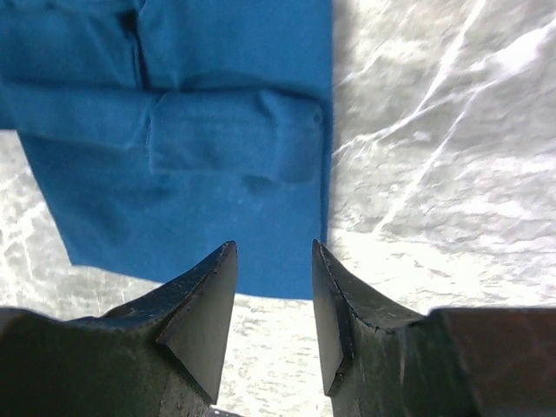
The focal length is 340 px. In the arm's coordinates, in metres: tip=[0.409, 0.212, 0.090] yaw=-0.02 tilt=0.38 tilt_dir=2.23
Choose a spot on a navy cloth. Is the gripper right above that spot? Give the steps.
Navy cloth: at (172, 119)
Where the gripper would land: (301, 184)
Gap right in the picture ≈ -0.063 m
Gap up in the picture ≈ 0.041 m
Picture right, in the arm's axes = (cos(yaw), sin(yaw)) = (cos(-0.02), sin(-0.02)) = (1.000, -0.020)
Picture up, in the arm's axes = (-sin(yaw), cos(yaw)) = (0.020, 1.000)
Move = gap right × picture right + gap up × picture up = -0.063 × (1.000, -0.020) + 0.041 × (0.020, 1.000) = (-0.062, 0.042) m
Goal = tip + move = (0.409, 0.212) + (-0.062, 0.042) = (0.347, 0.254) m
Distance to move = √((-0.062)² + 0.042²) = 0.075 m
Lined up (within 0.02 m)? 0.075 ≥ 0.02, so no
